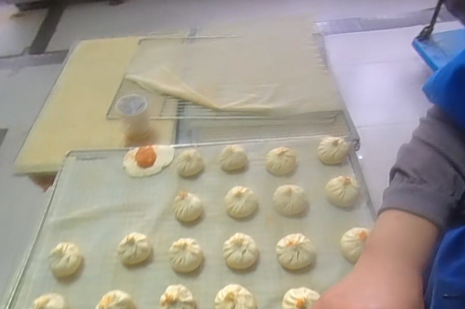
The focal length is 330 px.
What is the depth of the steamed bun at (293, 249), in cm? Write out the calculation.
Opposite edges: (276, 251), (315, 252)
True span ≈ 6.4 cm
Span in the image = √((315 - 276)² + (252 - 251)²) = 39 px
Distance = focal length × true span / span in the image = 330 × 6.4 / 39 = 54.2 cm
